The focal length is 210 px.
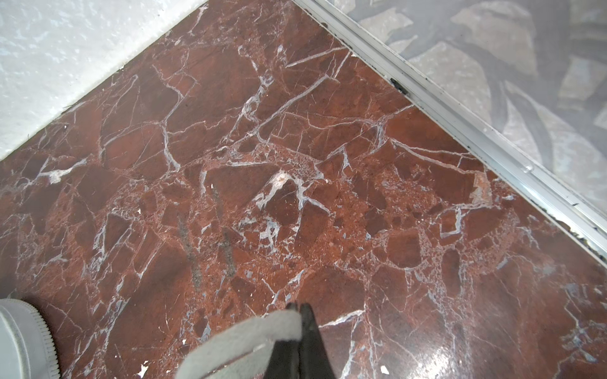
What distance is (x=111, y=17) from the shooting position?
1.128 feet

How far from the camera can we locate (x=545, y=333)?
177mm

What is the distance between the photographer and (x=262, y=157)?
267 mm

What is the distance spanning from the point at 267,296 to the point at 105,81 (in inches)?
16.53

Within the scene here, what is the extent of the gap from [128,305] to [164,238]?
79 millimetres

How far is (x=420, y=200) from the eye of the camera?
0.728 ft

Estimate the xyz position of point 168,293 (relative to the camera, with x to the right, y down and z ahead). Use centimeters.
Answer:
(-14.5, 10.9, 24.3)

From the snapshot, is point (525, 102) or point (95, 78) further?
point (95, 78)

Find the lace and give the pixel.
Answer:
(239,341)

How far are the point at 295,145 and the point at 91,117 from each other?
0.336 metres

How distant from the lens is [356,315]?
205 millimetres

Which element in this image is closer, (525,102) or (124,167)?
(525,102)

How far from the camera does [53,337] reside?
253 mm

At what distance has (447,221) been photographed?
212mm

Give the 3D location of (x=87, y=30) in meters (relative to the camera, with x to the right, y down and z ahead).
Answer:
(-0.328, -0.238, 0.337)

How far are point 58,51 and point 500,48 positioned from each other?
0.598 m

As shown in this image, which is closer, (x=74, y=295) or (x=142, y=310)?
(x=142, y=310)

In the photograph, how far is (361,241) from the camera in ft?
0.726
